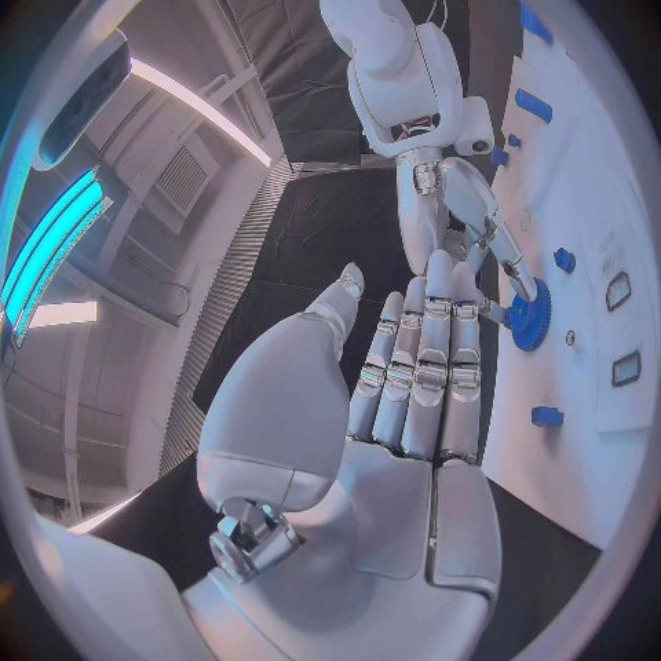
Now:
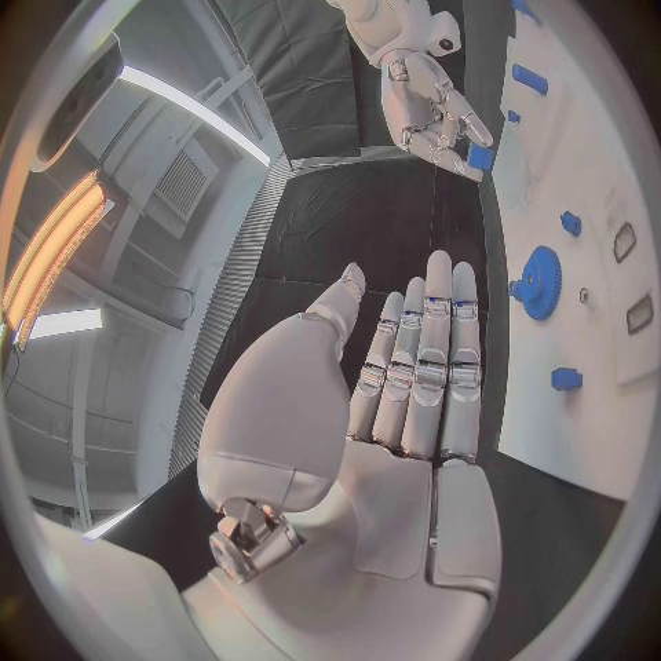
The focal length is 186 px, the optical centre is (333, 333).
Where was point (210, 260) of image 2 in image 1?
[207, 258]
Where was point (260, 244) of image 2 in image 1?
[258, 245]
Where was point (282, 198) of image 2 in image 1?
[282, 200]
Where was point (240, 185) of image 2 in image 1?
[240, 183]
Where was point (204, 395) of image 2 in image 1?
[197, 394]
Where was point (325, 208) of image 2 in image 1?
[324, 213]
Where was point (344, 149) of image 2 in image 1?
[345, 155]
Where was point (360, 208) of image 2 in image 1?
[358, 216]
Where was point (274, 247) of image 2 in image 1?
[272, 249]
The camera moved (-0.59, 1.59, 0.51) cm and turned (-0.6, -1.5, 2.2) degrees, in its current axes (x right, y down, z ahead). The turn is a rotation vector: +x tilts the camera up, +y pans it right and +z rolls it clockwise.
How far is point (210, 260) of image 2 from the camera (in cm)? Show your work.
Match in image 1: (207, 258)
Lens distortion: too large to triangulate
Depth by eye ≈ 158.4 cm
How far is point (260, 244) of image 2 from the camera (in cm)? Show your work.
Match in image 1: (258, 245)
Lens distortion: too large to triangulate
Depth by eye ≈ 132.5 cm
